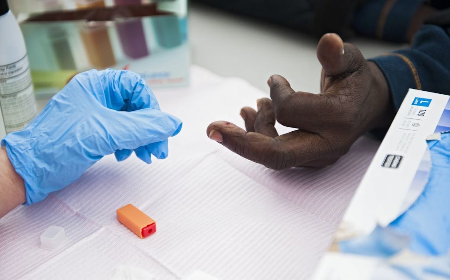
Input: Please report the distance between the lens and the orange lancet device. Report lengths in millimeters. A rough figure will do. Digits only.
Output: 643
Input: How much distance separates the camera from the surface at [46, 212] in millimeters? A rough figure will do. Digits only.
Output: 670
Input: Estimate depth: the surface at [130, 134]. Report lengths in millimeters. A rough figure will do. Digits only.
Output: 655
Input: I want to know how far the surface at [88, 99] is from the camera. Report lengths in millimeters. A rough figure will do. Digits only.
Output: 664
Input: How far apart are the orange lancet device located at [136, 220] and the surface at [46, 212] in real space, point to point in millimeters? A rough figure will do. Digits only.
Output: 94
